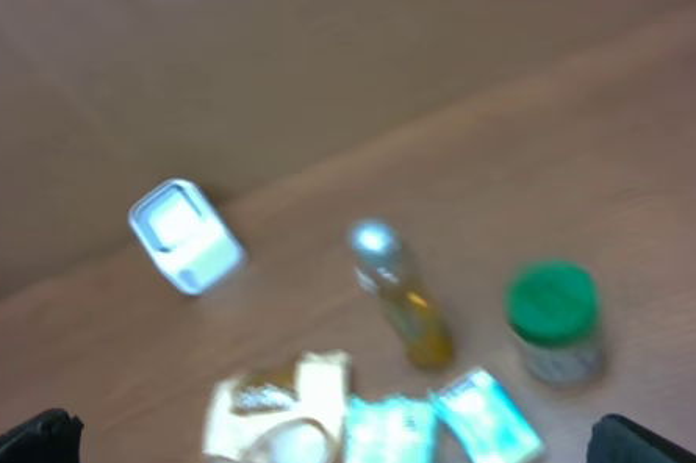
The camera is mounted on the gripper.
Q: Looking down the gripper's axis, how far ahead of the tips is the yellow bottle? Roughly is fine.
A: ~26 centimeters
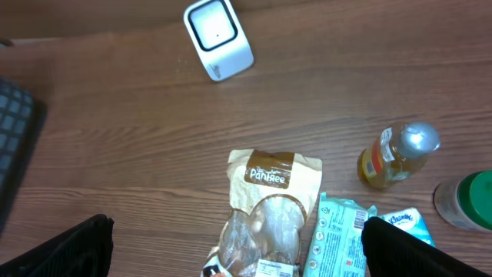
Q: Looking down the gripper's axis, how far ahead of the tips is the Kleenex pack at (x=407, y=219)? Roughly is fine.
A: ~18 centimeters
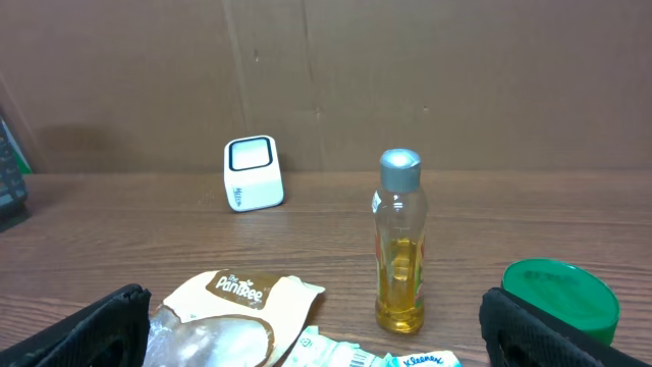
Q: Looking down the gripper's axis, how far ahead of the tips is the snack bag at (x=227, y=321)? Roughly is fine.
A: ~15 centimeters
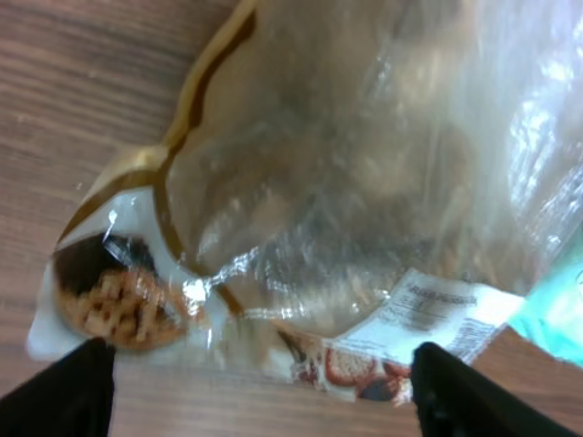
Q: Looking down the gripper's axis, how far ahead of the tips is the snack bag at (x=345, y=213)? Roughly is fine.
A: ~4 centimeters
